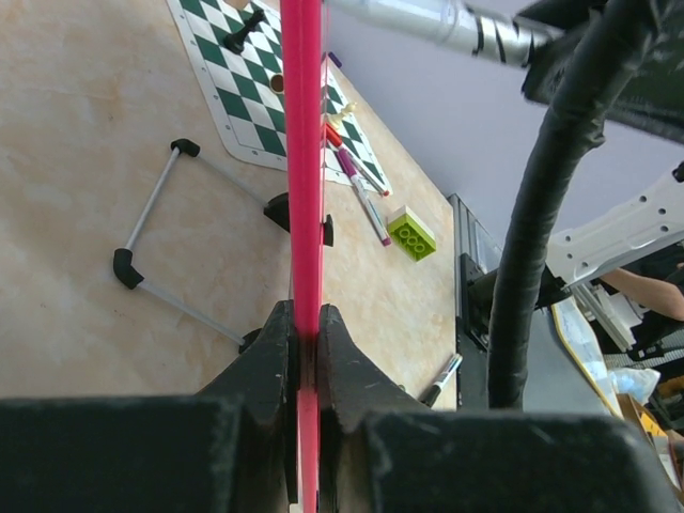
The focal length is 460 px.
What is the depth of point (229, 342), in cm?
31.5
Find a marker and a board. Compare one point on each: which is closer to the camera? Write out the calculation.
Marker: pixel (347, 166), depth: about 59.7 cm
Board: pixel (234, 75), depth: about 51.1 cm
Depths: 51.1 < 59.7
Closer: board
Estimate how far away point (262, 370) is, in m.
0.087
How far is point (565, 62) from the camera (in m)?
0.108
